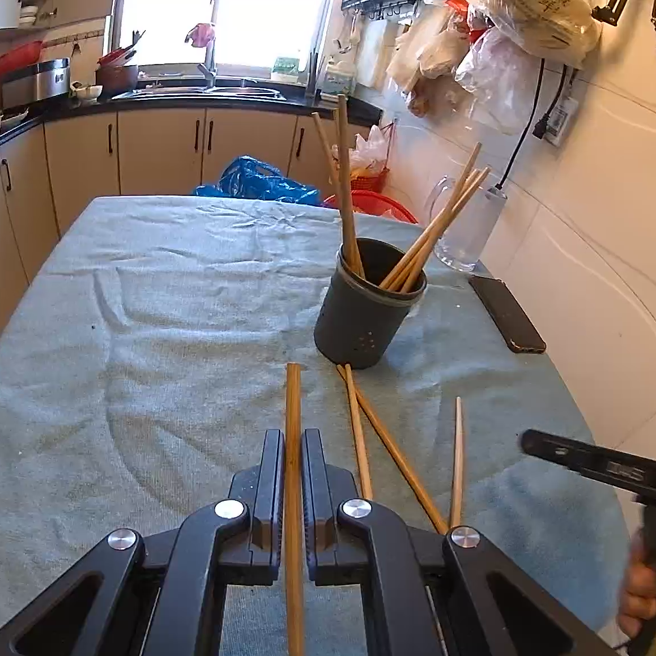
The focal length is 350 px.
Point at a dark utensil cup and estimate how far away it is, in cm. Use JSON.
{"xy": [360, 318], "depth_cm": 28.9}
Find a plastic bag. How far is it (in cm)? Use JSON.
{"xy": [246, 178], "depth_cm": 85.6}
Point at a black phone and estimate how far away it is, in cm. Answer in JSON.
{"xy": [520, 336], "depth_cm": 42.3}
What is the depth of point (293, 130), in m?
1.22
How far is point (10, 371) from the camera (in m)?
0.25
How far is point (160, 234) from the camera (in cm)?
44.1
